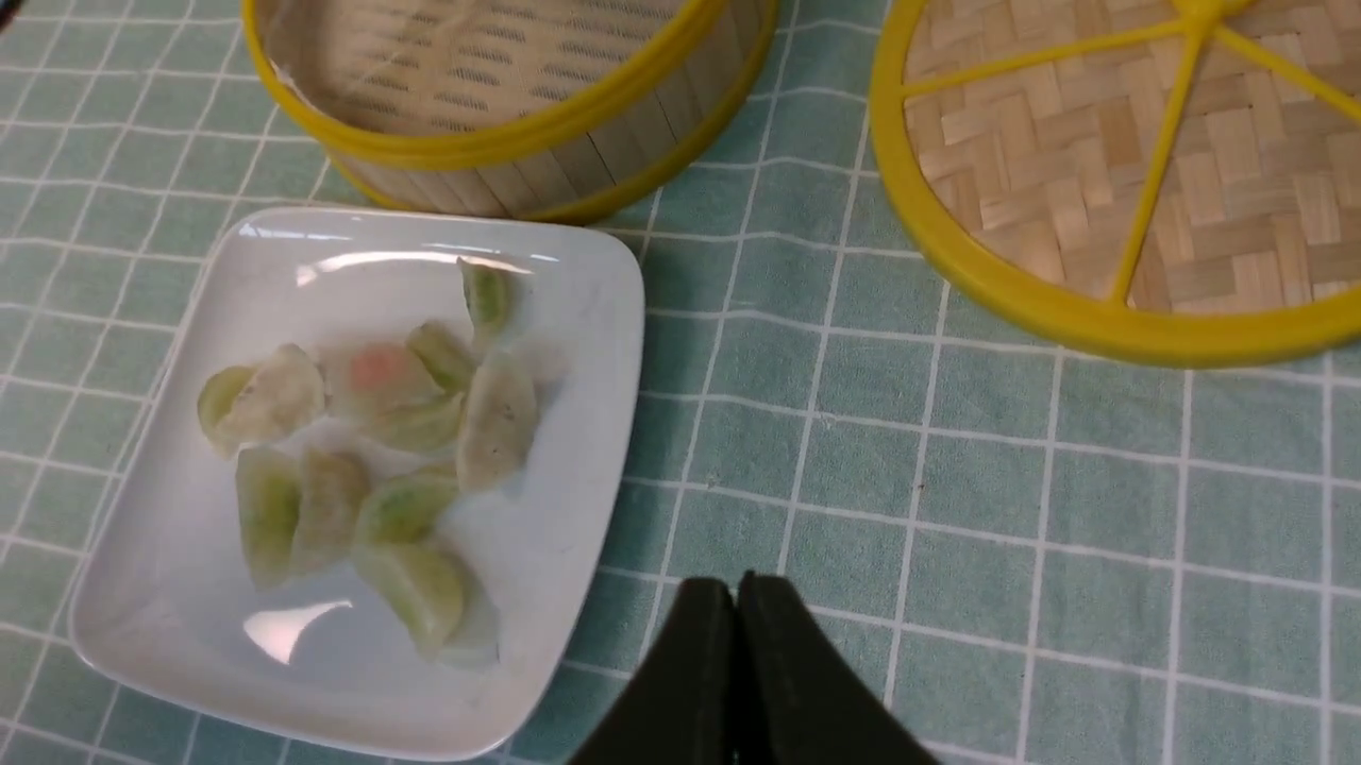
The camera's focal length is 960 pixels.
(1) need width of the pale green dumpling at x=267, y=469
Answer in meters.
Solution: Somewhere near 0.026 m.
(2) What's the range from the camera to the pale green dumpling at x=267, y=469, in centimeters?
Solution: Maybe 44.1 cm.
